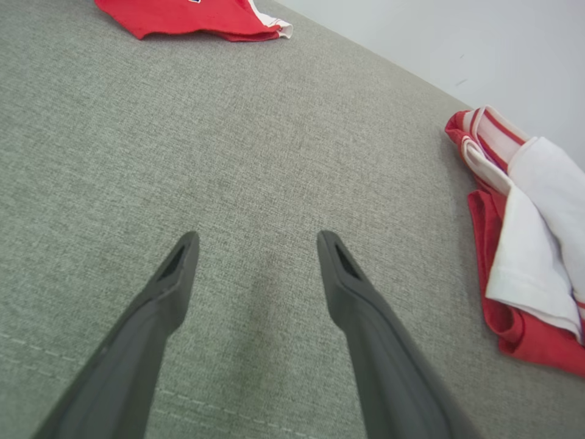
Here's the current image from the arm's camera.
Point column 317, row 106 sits two hundred four millimetres from the camera.
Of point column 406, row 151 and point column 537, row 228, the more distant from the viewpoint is point column 406, row 151.
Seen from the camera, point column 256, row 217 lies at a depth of one hundred thirty-eight millimetres.
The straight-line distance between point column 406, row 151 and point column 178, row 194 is one hundred sixty-three millimetres.
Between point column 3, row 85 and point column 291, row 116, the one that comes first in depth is point column 3, row 85.
